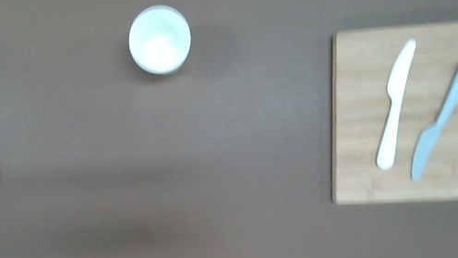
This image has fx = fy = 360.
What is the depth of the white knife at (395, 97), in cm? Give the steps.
Real size ~ 17.0 cm
Opposite edges: (382, 168), (405, 44)
Size in pixels = sqrt((405 - 382)**2 + (168 - 44)**2) = 126 px
Distance = focal length * real size / size in pixels = 360 * 17.0 / 126 = 48.6 cm
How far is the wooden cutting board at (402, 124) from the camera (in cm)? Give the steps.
Real size ~ 23.9 cm
Opposite edges: (402, 27), (402, 201)
Size in pixels = 201 - 27 = 174 px
Distance = focal length * real size / size in pixels = 360 * 23.9 / 174 = 49.4 cm
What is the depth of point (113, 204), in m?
0.555
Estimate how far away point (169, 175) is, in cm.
54.3
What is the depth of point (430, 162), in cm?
50.0
